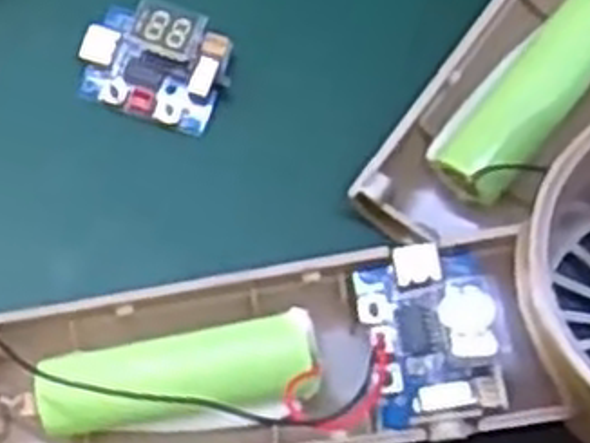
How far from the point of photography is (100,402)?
0.220 metres

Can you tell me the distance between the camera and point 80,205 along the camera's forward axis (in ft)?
0.859

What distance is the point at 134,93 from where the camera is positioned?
25.5 cm

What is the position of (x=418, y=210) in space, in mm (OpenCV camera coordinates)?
(25, -2, 252)

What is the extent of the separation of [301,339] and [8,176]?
3.28 inches

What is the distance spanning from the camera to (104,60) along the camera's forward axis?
25.8cm

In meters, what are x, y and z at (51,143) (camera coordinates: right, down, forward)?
(-0.053, -0.017, 0.264)

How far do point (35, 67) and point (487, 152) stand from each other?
10.0 cm

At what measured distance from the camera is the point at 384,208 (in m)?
0.245

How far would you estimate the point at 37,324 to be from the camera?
0.754ft

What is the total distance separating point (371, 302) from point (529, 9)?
0.075m

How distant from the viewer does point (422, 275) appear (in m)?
0.224

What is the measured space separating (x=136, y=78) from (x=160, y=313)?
5.6 centimetres

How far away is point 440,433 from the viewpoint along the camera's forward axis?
0.704ft

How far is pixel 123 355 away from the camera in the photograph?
0.221 meters

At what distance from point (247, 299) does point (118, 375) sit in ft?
0.091

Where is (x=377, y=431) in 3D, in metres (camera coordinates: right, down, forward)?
(0.014, 0.036, 0.217)
